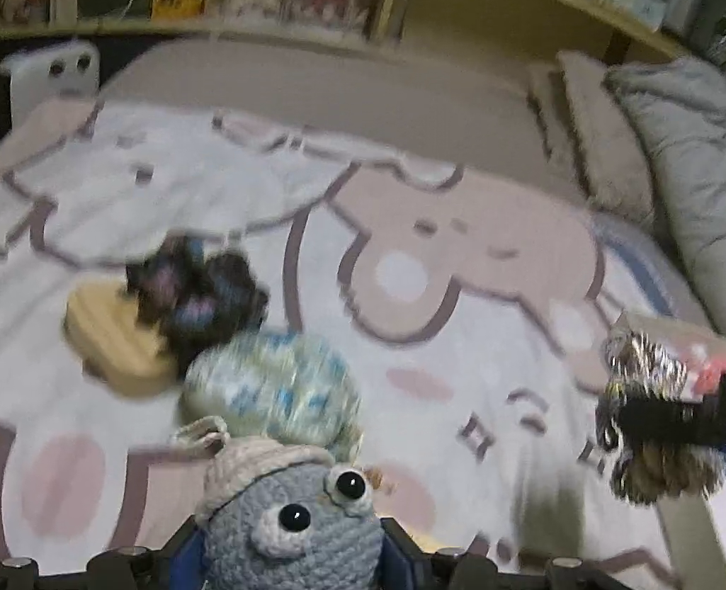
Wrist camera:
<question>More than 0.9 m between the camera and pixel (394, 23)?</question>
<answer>Yes</answer>
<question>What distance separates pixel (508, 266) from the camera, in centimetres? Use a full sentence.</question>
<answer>From where the picture was taken, pixel (508, 266) is about 50.9 cm away.</answer>
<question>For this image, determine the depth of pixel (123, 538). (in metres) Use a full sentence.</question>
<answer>Relative to the camera, pixel (123, 538) sits at a depth of 0.202 m.</answer>
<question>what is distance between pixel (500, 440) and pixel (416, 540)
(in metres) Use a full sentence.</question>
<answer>The 3D distance between pixel (500, 440) and pixel (416, 540) comes to 0.106 m.</answer>
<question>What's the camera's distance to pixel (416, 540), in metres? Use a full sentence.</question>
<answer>The distance between the lens and pixel (416, 540) is 0.253 m.</answer>
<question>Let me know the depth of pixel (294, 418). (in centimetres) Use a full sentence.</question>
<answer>Pixel (294, 418) has a depth from the camera of 25.4 cm.</answer>
